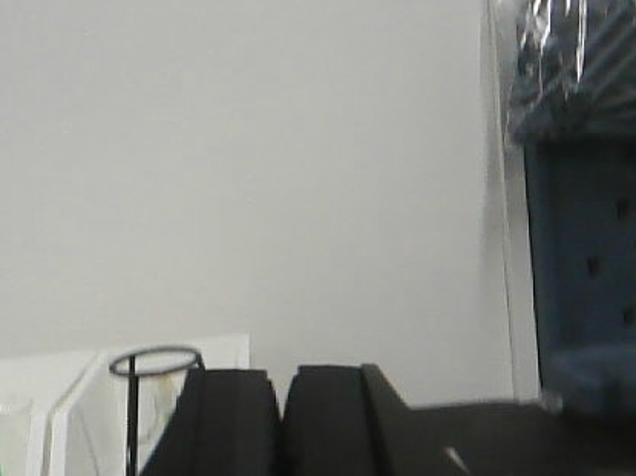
Input: For this image, determine the depth of pixel x=103, y=57.
Options: 80.9 centimeters | 172.6 centimeters
Output: 80.9 centimeters
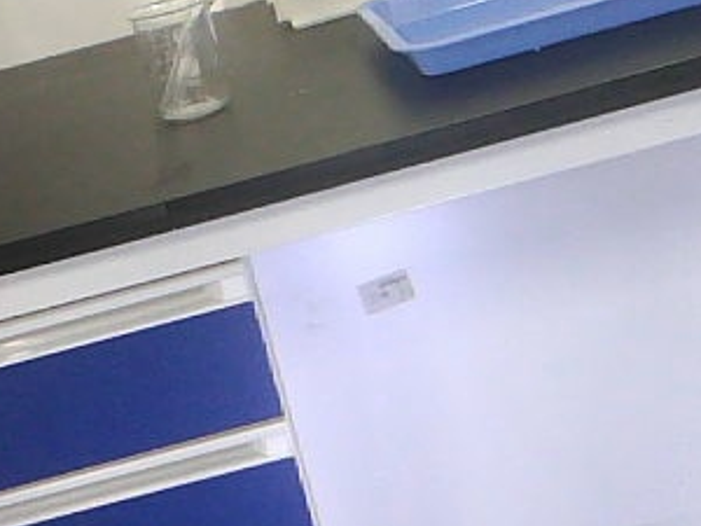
Input: For this image, determine the depth of pixel x=568, y=480.
Options: 142.4 centimeters | 253.7 centimeters
Output: 142.4 centimeters
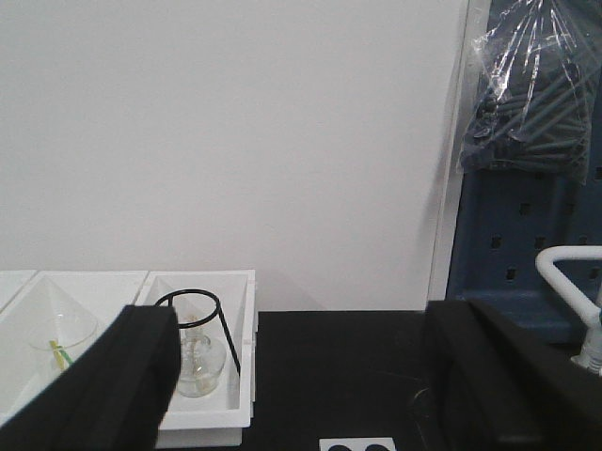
Input: For this image, determine the depth of pixel x=316, y=32.
Options: 101.6 centimeters | 40.5 centimeters | 64.1 centimeters
Output: 64.1 centimeters
